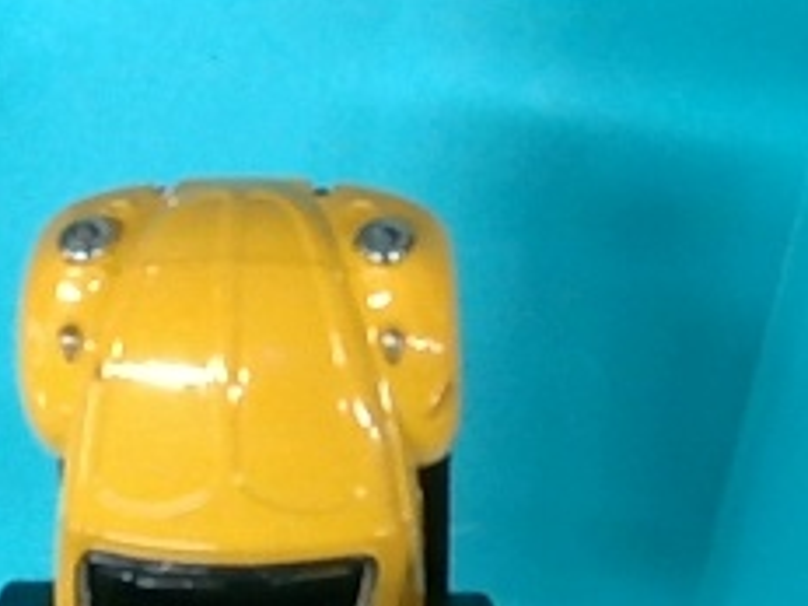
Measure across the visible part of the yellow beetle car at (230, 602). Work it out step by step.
Physical size ≈ 3.6 cm
Opposite edges: (57, 602), (421, 602)
Size in the image = 421 - 57 = 364 px
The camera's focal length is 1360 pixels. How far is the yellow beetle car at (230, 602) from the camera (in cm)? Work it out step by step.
Distance from the camera = focal length * physical size / size in the image = 1360 * 3.6 / 364 = 13.5 cm
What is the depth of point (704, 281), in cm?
28.7
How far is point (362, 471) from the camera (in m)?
0.13
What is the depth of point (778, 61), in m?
0.28
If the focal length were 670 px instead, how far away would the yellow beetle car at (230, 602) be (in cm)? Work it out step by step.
Distance from the camera = focal length * physical size / size in the image = 670 * 3.6 / 364 = 6.6 cm
